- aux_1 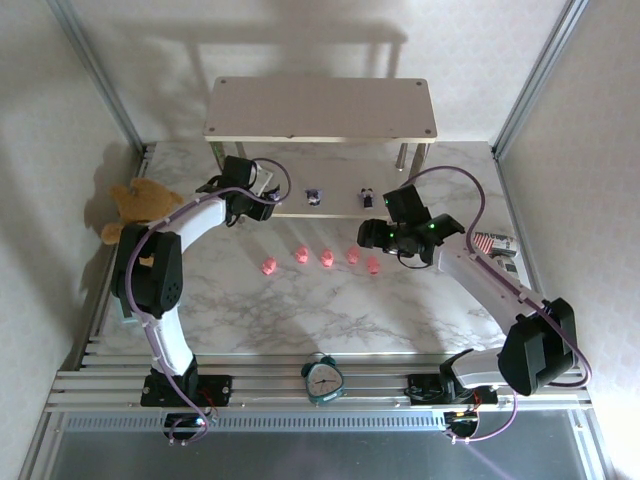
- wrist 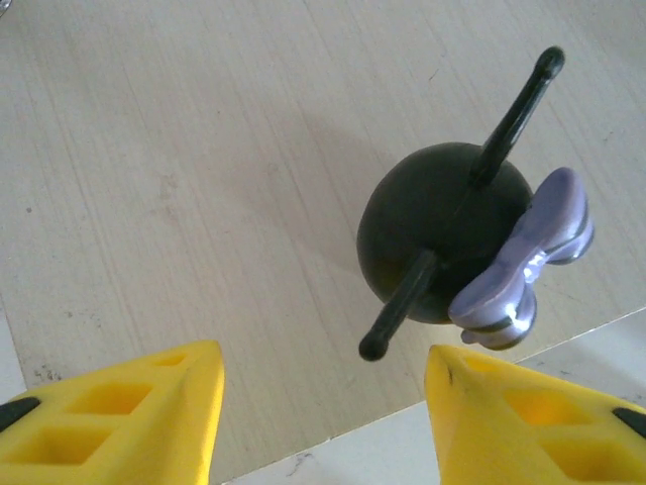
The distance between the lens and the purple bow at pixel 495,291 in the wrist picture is 59 millimeters.
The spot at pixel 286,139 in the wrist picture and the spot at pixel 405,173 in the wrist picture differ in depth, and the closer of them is the spot at pixel 405,173 in the wrist picture.
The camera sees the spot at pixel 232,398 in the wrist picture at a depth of 110 millimeters.
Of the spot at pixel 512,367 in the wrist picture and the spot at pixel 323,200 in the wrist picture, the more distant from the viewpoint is the spot at pixel 323,200 in the wrist picture.
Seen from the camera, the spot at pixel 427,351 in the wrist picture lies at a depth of 108 millimeters.
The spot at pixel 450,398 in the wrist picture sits 78 millimeters from the camera.
